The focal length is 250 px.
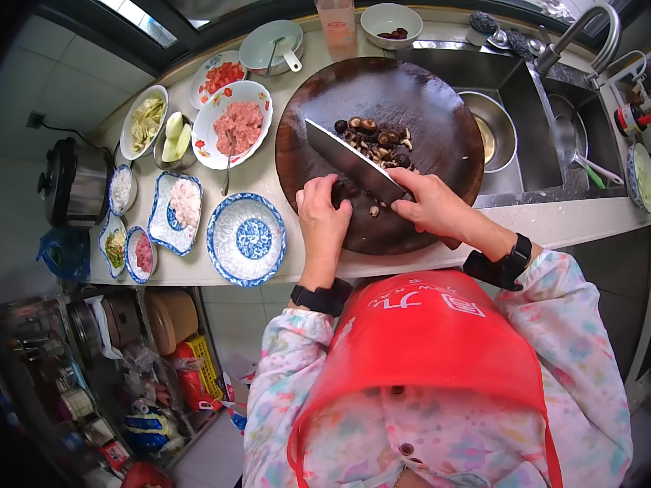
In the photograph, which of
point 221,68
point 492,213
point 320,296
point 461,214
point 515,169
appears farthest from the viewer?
point 515,169

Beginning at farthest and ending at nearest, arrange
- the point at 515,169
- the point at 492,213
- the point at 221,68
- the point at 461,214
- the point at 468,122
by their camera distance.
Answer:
the point at 515,169 → the point at 221,68 → the point at 492,213 → the point at 468,122 → the point at 461,214

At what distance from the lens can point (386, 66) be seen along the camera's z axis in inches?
15.44

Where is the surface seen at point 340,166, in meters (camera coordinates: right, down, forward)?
(0.024, -0.128, 0.400)

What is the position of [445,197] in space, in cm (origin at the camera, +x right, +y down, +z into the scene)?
(14.0, -5.3, 26.4)

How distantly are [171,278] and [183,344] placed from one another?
0.99 meters

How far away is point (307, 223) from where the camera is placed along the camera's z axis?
353mm

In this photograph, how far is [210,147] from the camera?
0.47 metres

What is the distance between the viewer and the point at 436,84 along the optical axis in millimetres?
379

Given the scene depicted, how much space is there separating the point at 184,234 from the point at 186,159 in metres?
0.18

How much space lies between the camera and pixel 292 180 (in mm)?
436

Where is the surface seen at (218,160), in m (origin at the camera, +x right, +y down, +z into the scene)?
(-0.223, -0.169, 0.460)

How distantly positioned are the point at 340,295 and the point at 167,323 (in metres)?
1.24

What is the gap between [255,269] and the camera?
0.48 metres

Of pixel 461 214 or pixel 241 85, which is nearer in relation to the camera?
pixel 461 214

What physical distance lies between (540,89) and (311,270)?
0.71 m

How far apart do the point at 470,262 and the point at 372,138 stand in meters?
0.25

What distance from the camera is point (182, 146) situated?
0.48m

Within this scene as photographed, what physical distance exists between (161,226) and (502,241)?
0.70 metres

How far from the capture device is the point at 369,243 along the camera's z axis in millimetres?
427

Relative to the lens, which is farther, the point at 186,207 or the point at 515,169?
the point at 515,169

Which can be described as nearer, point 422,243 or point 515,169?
point 422,243

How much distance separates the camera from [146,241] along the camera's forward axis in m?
0.54
